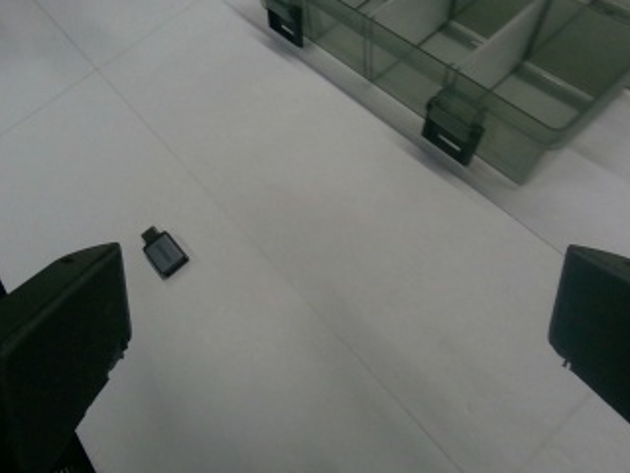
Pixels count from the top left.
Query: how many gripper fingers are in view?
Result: two
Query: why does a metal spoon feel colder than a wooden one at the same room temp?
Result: Metal conducts heat away from your hand faster than wood does.
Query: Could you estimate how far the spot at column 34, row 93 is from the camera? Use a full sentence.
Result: The distance between the lens and the spot at column 34, row 93 is 26.3 cm.
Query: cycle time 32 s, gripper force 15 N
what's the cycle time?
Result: 32 s
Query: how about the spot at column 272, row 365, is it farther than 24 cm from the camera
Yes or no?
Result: No.
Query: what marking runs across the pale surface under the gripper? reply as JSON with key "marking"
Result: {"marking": "thin straight lines"}
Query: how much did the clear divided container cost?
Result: can't tell from the photo
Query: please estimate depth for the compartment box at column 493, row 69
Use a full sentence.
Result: The image puts the compartment box at column 493, row 69 at a depth of 20.2 cm.
